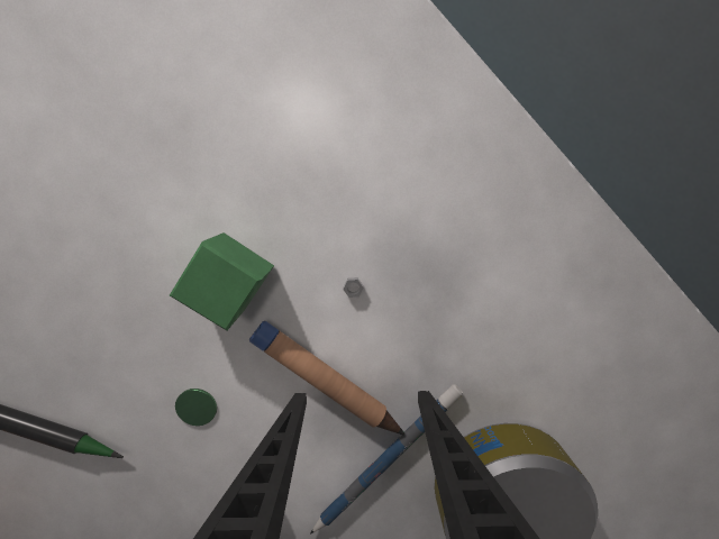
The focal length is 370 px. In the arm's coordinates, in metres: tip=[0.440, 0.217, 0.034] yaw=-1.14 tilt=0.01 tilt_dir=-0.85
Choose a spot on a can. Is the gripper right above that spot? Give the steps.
Can: pixel (535, 480)
Spot straight below the gripper: (360, 335)
Gap right in the picture ~ 0.090 m
Gap up in the picture ~ -0.068 m
Picture right, in the arm's axes = (cos(yaw), sin(yaw)) = (cos(-1.14), sin(-1.14)) = (0.418, -0.909)
Picture up, in the arm's axes = (-sin(yaw), cos(yaw)) = (0.909, 0.418)
Move = gap right * picture right + gap up * picture up = 0.090 * (0.418, -0.909) + (-0.068) * (0.909, 0.418) = (-0.024, -0.110) m
Goal = tip + move = (0.440, 0.217) + (-0.024, -0.110) = (0.416, 0.107) m
Length of the move = sqrt((-0.024)**2 + (-0.110)**2) = 0.113 m
Lined up (within 0.02 m)? 0.113 >= 0.02, so no
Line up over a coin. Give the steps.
Coin: pixel (196, 407)
Spot straight below the gripper: (360, 335)
Gap right in the picture ~ -0.098 m
Gap up in the picture ~ -0.043 m
Picture right, in the arm's axes = (cos(yaw), sin(yaw)) = (cos(-1.14), sin(-1.14)) = (0.418, -0.909)
Picture up, in the arm's axes = (-sin(yaw), cos(yaw)) = (0.909, 0.418)
Move = gap right * picture right + gap up * picture up = -0.098 * (0.418, -0.909) + (-0.043) * (0.909, 0.418) = (-0.080, 0.071) m
Goal = tip + move = (0.440, 0.217) + (-0.080, 0.071) = (0.360, 0.288) m
Length of the move = sqrt((-0.080)**2 + 0.071**2) = 0.107 m
Already lined up (within 0.02 m)? 0.107 >= 0.02, so no
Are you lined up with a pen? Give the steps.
Pen: pixel (383, 463)
Spot straight below the gripper: (360, 335)
Gap right in the picture ~ 0.013 m
Gap up in the picture ~ -0.080 m
Picture right, in the arm's axes = (cos(yaw), sin(yaw)) = (cos(-1.14), sin(-1.14)) = (0.418, -0.909)
Picture up, in the arm's axes = (-sin(yaw), cos(yaw)) = (0.909, 0.418)
Move = gap right * picture right + gap up * picture up = 0.013 * (0.418, -0.909) + (-0.080) * (0.909, 0.418) = (-0.067, -0.045) m
Goal = tip + move = (0.440, 0.217) + (-0.067, -0.045) = (0.373, 0.172) m
Length of the move = sqrt((-0.067)**2 + (-0.045)**2) = 0.081 m
Lined up (within 0.02 m)? 0.081 >= 0.02, so no
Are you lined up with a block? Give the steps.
Block: pixel (221, 280)
Spot straight below the gripper: (360, 335)
Gap right in the picture ~ -0.064 m
Gap up in the picture ~ 0.041 m
Picture right, in the arm's axes = (cos(yaw), sin(yaw)) = (cos(-1.14), sin(-1.14)) = (0.418, -0.909)
Picture up, in the arm's axes = (-sin(yaw), cos(yaw)) = (0.909, 0.418)
Move = gap right * picture right + gap up * picture up = -0.064 * (0.418, -0.909) + 0.041 * (0.909, 0.418) = (0.011, 0.075) m
Goal = tip + move = (0.440, 0.217) + (0.011, 0.075) = (0.451, 0.292) m
Length of the move = sqrt(0.011**2 + 0.075**2) = 0.076 m
Lined up (within 0.02 m)? 0.076 >= 0.02, so no
